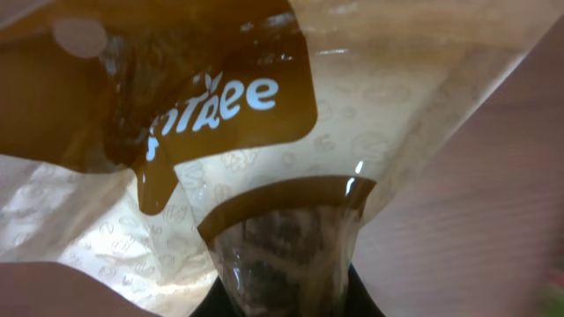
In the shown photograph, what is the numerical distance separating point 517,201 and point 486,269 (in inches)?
3.12

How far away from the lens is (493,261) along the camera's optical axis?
27.6cm

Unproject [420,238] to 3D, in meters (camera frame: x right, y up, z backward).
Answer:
(0.140, -0.080, -0.289)

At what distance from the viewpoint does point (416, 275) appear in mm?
279

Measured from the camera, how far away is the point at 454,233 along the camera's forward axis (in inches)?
11.32

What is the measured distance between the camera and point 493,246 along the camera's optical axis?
11.03 inches

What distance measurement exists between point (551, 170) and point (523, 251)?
0.310 feet

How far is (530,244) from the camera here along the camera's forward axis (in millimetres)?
277

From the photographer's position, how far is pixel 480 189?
11.76 inches

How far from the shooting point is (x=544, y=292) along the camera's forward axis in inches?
10.37

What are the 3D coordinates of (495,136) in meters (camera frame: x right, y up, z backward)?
(0.238, 0.025, -0.316)

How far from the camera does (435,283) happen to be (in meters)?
0.27

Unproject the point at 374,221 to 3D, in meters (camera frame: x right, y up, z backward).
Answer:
(0.096, -0.065, -0.298)

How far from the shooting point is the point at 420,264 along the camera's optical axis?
282 mm

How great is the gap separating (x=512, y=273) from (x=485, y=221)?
0.05 m

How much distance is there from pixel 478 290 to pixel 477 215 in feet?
0.23
